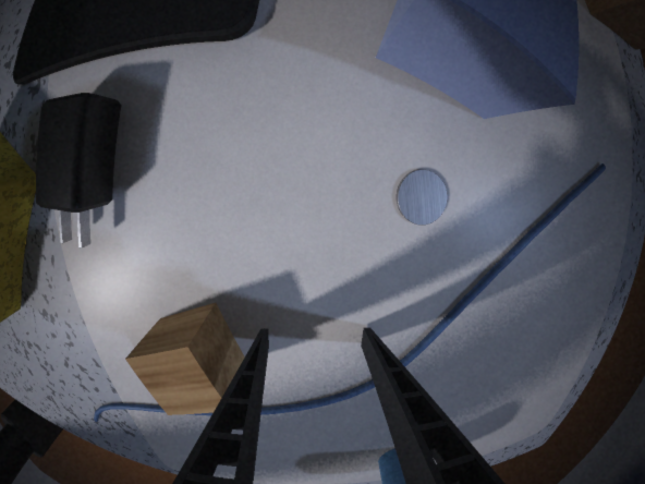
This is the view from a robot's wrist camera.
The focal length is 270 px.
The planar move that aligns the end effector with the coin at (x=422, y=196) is 4 cm right and 6 cm up.
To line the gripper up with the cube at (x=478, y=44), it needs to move 4 cm right.
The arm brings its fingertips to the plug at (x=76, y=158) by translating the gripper 8 cm left, 7 cm up and 2 cm back.
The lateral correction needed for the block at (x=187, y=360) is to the left.
